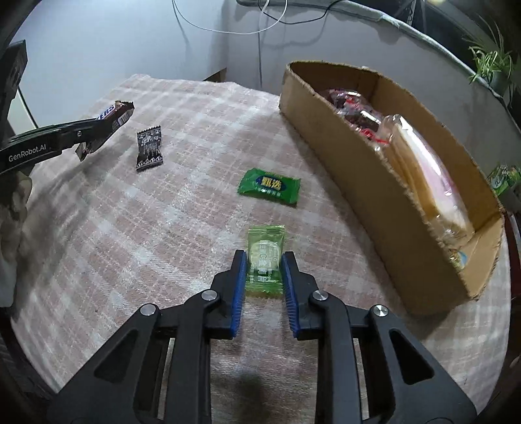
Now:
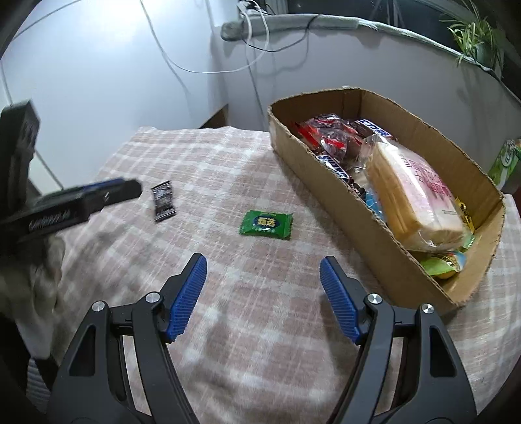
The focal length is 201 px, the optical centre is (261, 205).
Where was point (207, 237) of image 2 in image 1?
[197, 193]
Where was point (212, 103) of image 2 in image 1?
[212, 63]
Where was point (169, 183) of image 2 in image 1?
[159, 129]
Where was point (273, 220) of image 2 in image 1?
[278, 182]
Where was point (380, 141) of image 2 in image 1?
[400, 123]
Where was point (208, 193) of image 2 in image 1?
[203, 144]
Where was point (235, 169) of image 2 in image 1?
[237, 124]
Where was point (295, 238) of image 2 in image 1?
[301, 206]
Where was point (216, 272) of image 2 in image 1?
[206, 236]
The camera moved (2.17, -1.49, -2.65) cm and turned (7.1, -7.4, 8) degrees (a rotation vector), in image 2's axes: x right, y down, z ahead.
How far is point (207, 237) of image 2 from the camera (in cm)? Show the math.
Match in image 1: (197, 193)
Lens distortion: small
Corrected for the turn = (197, 193) rotated by (-7.1, 7.4, -8) degrees = (225, 225)
Parallax in x = 225 - 207 = 18 px
Pixels from centre = 225 - 261 = -36 px
Depth = (focal length * move right - pixels from centre * move ahead) / parallax = (201 * 2.17 - (-36) * (-2.65)) / 18 = (436.17 - 95.4) / 18 = 340.77 / 18 = 18.9 cm
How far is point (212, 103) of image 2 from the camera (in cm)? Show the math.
Match in image 1: (212, 63)
Lens distortion: too large to triangulate
Depth: about 61.6 cm
